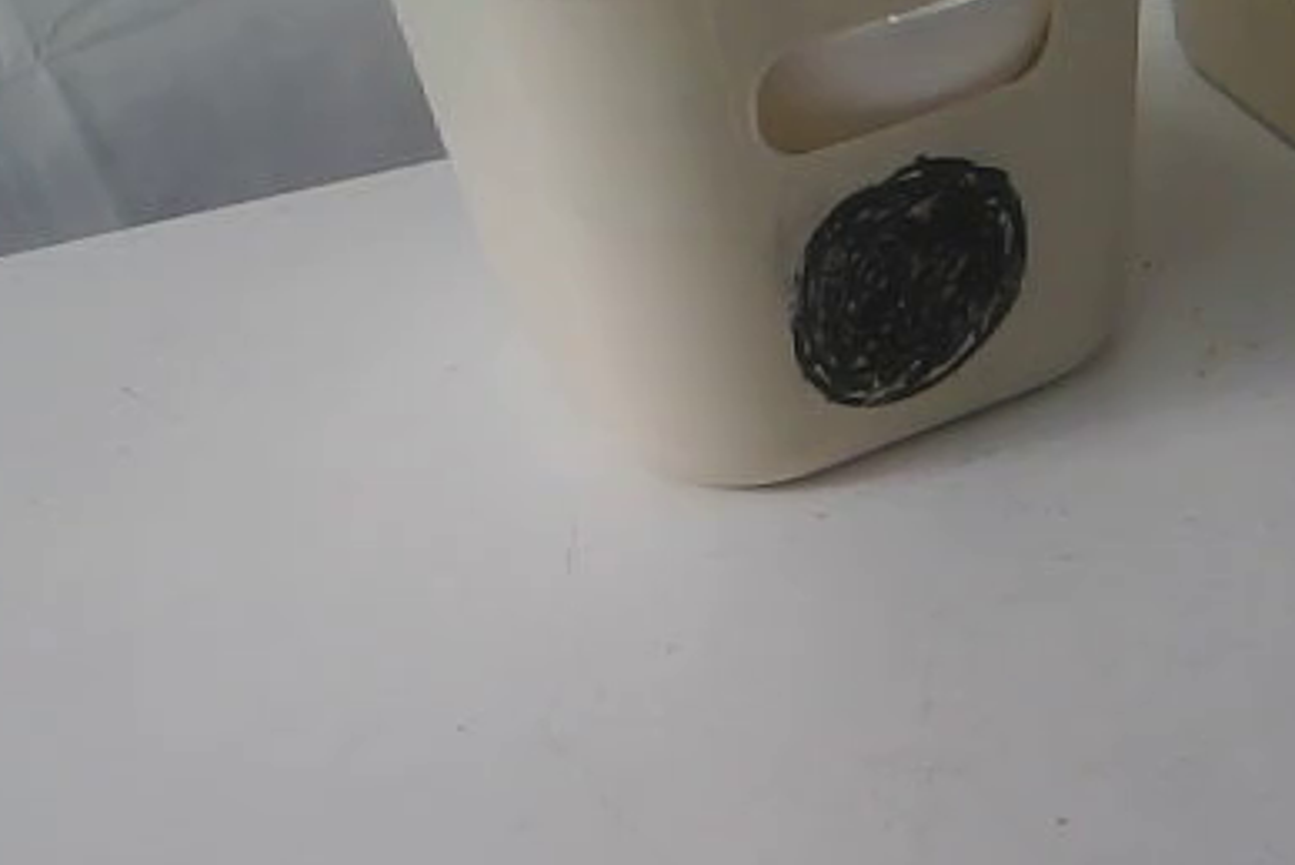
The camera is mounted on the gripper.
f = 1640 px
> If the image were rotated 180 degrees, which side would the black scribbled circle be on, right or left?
left
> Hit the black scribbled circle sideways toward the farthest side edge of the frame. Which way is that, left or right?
left
